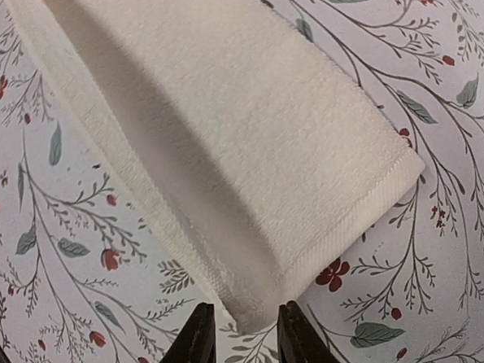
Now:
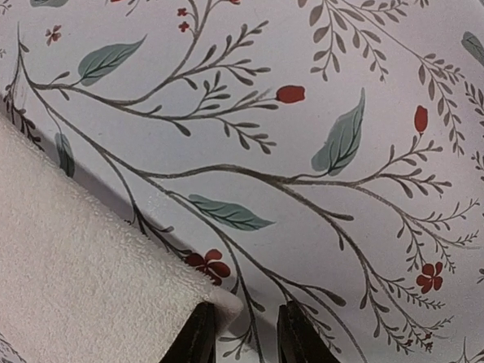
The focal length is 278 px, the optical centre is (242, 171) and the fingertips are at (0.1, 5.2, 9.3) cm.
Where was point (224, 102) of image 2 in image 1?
[419, 49]
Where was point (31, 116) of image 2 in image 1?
out of view
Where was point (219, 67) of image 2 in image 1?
[417, 31]
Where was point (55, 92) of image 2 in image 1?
out of view
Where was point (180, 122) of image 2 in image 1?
[396, 49]
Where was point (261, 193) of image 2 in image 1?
[433, 103]
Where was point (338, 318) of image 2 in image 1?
[460, 204]
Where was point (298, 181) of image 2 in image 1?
[450, 104]
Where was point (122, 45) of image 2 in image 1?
out of view
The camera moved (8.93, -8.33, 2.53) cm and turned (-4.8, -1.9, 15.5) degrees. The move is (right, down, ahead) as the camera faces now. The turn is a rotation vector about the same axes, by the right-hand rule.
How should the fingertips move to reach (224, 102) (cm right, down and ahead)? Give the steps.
In image 1: (419, 49)
Lens distortion: too large to triangulate
Depth: about 9.3 cm
Right of the camera = (x - centre x) * depth / focal length = (224 - 242) * 9.3 / 278 = -0.6 cm
Down from the camera = (y - centre y) * depth / focal length = (102 - 171) * 9.3 / 278 = -2.3 cm
From the fingertips = (right, down, depth) - fingertips = (-0.6, -2.3, 9.3) - (0.1, 5.2, 9.3) = (-0.7, -7.5, 0.0) cm
Is that point where the fingertips would close? no
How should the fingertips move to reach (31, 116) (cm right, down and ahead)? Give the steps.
In image 1: out of view, so can't triangulate
Depth: about 10.1 cm
Right of the camera: about -9.8 cm
Down from the camera: about -2.5 cm
From the fingertips = (right, down, depth) - fingertips = (-9.8, -2.5, 10.1) - (0.1, 5.2, 9.3) = (-9.9, -7.7, 0.8) cm
Is that point where the fingertips would close? no
